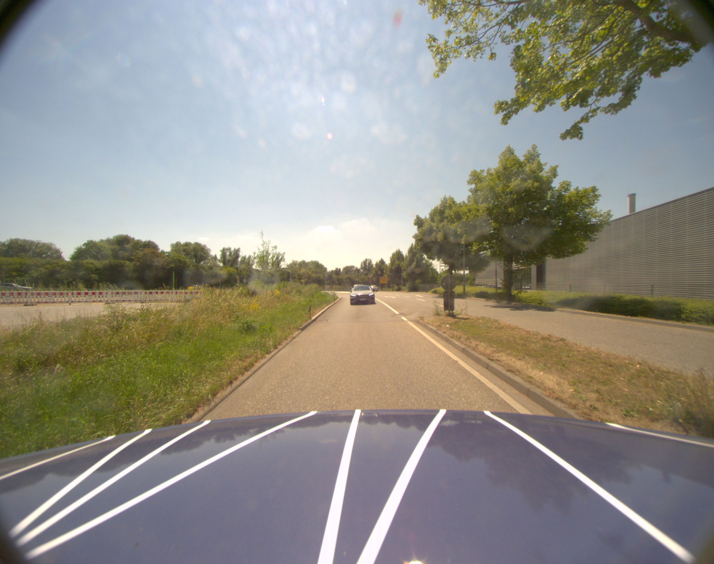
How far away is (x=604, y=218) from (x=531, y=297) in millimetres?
8212

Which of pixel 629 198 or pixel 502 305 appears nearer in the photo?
pixel 502 305

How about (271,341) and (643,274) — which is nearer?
(271,341)

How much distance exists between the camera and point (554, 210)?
44.3 ft

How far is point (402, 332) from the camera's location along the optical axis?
830cm

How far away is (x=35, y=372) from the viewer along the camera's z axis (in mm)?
3680

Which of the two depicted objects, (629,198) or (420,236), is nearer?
(420,236)

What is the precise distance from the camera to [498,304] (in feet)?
50.9

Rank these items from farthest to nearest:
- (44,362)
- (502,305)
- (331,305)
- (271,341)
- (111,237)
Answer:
1. (111,237)
2. (331,305)
3. (502,305)
4. (271,341)
5. (44,362)

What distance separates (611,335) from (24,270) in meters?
83.1

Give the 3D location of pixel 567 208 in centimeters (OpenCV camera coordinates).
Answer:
(1077, -392, 1290)

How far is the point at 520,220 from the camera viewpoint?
48.6 ft

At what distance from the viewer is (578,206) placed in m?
12.8

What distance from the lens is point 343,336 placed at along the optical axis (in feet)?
25.7

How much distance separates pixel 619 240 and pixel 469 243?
17761 mm

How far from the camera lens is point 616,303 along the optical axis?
13.2m

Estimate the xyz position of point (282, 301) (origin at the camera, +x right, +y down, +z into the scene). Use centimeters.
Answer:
(-483, 107, 1587)

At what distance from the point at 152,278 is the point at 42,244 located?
52.8 meters

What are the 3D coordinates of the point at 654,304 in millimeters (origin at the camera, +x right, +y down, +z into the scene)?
(13751, 907, 11645)

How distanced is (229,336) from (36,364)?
11.4ft

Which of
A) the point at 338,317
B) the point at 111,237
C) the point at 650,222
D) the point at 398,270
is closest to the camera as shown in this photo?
the point at 338,317

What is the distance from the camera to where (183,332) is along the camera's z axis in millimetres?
5922

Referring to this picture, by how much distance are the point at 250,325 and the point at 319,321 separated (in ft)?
13.4
